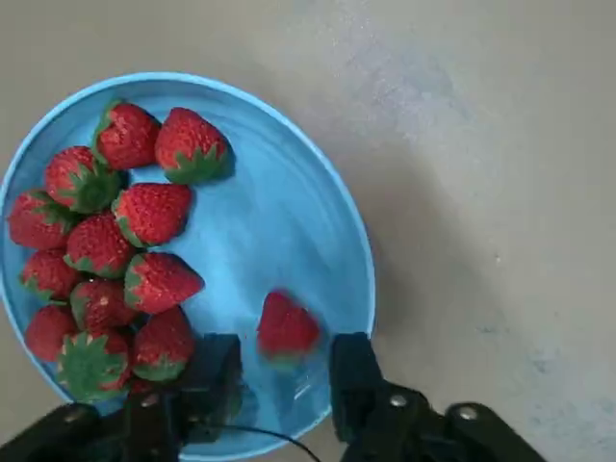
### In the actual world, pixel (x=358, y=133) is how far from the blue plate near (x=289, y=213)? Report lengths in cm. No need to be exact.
Straight line: 5 centimetres.

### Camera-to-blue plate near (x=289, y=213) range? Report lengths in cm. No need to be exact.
Somewhere near 19 centimetres.

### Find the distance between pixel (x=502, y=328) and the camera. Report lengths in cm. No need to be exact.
The camera is 19 centimetres from pixel (x=502, y=328).

